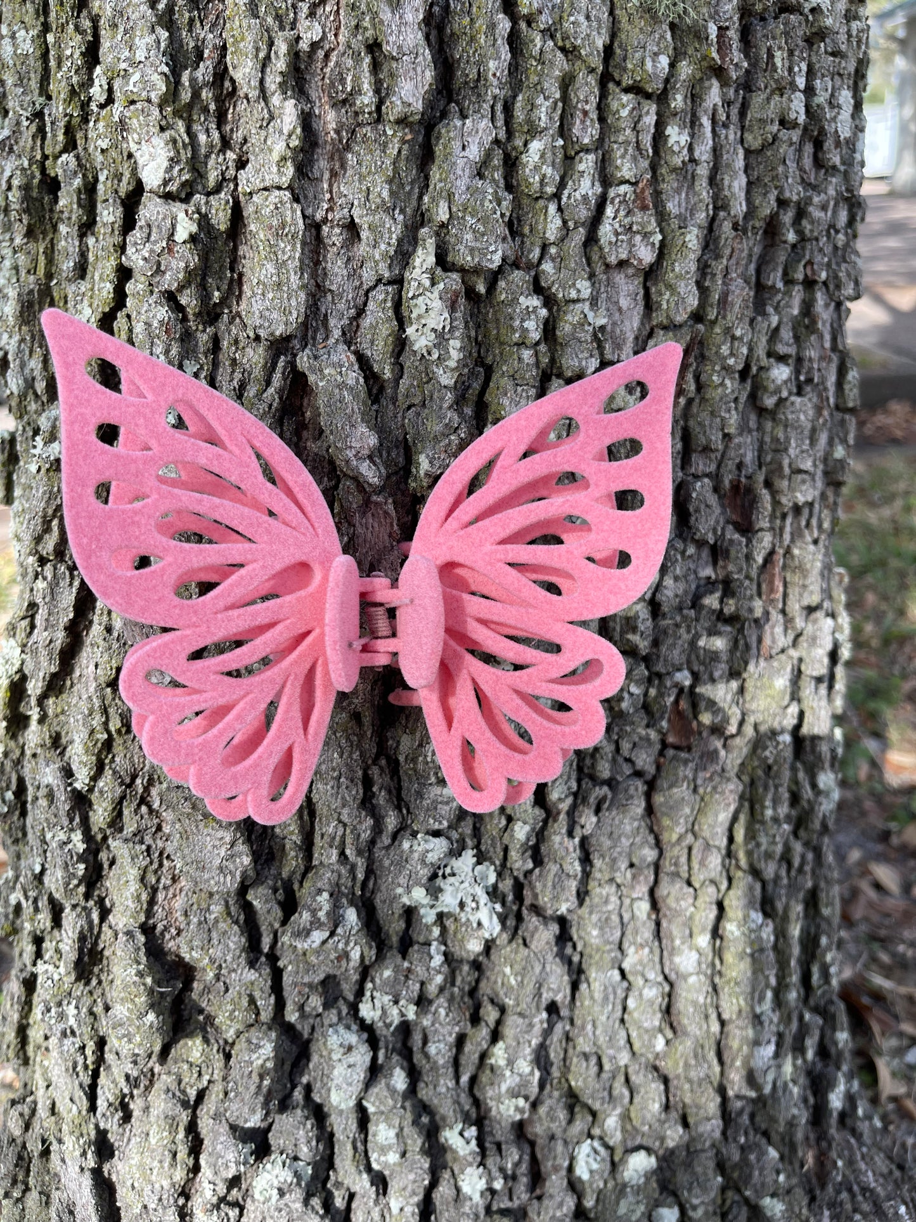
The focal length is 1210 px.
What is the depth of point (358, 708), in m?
0.287
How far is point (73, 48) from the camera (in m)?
0.270
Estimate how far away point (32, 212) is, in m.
0.284
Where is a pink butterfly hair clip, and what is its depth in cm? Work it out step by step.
Location: (300, 598)
Edges: (76, 559), (638, 593)
Size in pixels = √((638 - 76)² + (593 - 559)²) = 563 px
Real size ≈ 11.9 cm
Depth = focal length × real size / size in pixels = 1210 × 11.9 / 563 = 25.6 cm
